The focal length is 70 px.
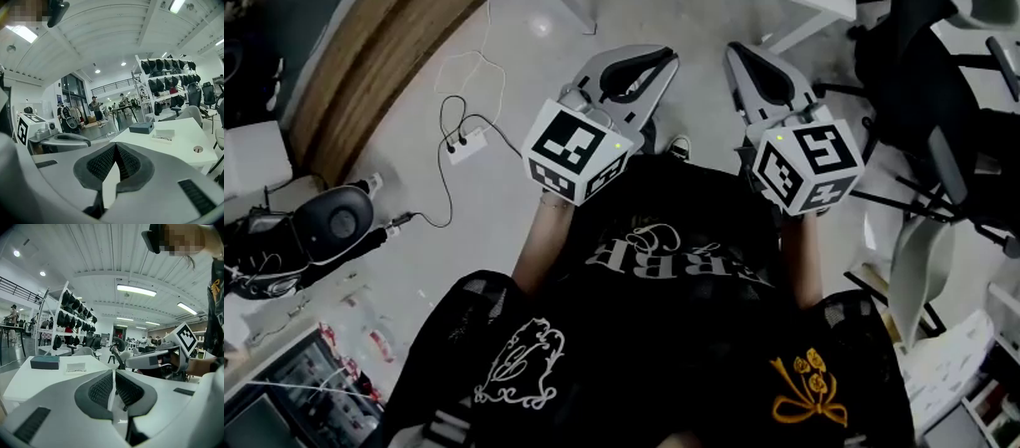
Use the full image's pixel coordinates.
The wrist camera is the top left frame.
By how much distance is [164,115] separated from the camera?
1136mm

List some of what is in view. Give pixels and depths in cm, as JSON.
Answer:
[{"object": "white cloth", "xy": [164, 136], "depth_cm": 43.7}]

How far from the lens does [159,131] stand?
1.569 ft

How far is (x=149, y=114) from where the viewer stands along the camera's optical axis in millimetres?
1684

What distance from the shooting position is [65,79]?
400.6cm

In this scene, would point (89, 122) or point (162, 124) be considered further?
point (89, 122)

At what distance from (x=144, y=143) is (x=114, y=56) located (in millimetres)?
2479

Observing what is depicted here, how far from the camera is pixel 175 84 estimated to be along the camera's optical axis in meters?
1.000

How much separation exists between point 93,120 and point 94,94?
2419mm

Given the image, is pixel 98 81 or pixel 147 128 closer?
pixel 147 128

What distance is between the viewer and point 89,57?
1662 mm

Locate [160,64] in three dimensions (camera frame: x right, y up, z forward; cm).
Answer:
(97.6, 98.1, 96.7)

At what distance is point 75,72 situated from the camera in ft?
15.526

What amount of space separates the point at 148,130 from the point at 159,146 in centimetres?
21.3

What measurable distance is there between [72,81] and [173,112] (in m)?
6.539

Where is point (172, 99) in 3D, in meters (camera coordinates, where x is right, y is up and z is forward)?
(1.240, 0.260, 1.040)

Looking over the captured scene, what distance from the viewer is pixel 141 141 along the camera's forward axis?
513 millimetres

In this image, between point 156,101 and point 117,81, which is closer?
point 156,101
